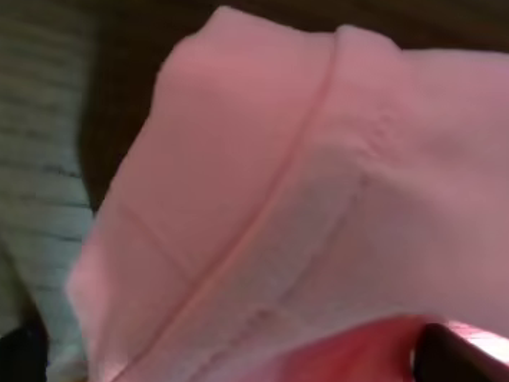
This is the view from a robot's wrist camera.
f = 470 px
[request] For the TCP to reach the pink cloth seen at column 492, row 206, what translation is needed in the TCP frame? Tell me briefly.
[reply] You'd move 4.2cm to the right, 3.8cm up and 0.9cm back.
